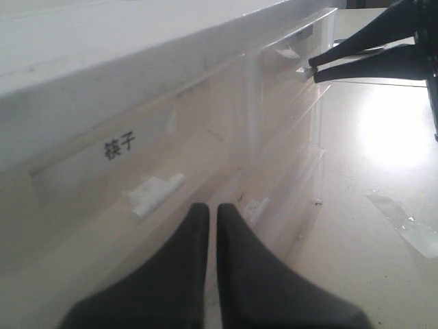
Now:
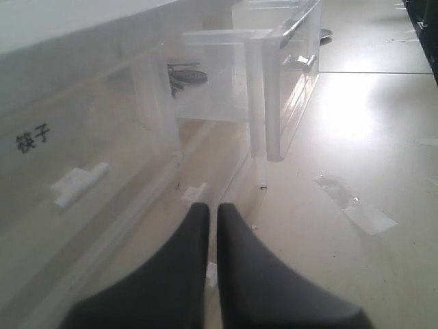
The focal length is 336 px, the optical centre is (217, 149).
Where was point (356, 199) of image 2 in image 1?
[411, 219]
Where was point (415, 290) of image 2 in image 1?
out of view
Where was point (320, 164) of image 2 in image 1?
[373, 180]
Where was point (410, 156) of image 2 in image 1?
out of view
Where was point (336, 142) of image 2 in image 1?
[391, 158]
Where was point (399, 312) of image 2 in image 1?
out of view
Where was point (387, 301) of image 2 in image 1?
out of view
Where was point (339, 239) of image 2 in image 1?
[392, 259]
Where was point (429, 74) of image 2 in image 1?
out of view
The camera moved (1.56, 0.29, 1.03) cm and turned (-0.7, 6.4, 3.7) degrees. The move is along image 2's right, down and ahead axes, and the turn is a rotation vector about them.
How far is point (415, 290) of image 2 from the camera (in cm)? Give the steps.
In image 1: out of view, so can't triangulate
Depth by eye ≈ 25.8 cm
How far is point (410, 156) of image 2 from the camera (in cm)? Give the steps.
In image 1: out of view, so can't triangulate
Depth by eye ≈ 41.4 cm
